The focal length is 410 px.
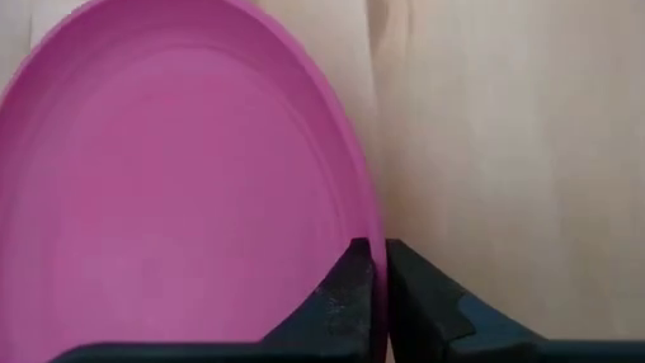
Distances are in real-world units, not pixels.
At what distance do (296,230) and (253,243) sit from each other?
0.016 metres

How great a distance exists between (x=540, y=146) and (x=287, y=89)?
7.5 centimetres

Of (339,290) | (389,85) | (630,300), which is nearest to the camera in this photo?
(339,290)

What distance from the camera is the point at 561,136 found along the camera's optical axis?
0.356 feet

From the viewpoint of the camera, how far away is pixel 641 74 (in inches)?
4.03

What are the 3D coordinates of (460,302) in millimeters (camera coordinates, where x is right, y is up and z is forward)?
(23, -21, 68)

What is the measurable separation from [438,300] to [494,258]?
0.051 metres

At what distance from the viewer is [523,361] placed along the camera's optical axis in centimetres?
4.0

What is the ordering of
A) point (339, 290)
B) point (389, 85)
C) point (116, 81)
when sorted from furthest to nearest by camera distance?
point (116, 81) → point (389, 85) → point (339, 290)

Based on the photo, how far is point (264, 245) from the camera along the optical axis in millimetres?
131

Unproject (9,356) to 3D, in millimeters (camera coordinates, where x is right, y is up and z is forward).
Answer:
(-119, -67, 160)

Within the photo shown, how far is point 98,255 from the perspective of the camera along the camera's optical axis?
0.519ft

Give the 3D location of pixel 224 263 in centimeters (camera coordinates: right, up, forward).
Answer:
(-3.2, -2.7, 13.7)

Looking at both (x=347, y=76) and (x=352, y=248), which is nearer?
(x=352, y=248)

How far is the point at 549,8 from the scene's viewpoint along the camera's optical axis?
0.374ft

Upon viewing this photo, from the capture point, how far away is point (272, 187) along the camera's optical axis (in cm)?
13.0

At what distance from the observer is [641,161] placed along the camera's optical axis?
100 mm

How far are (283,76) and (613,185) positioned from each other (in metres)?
0.096

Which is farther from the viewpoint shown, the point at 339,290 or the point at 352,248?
the point at 352,248

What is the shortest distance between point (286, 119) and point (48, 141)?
0.349 ft

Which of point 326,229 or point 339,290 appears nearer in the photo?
point 339,290

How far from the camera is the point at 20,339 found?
0.162 metres

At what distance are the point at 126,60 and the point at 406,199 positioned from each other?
0.113 metres
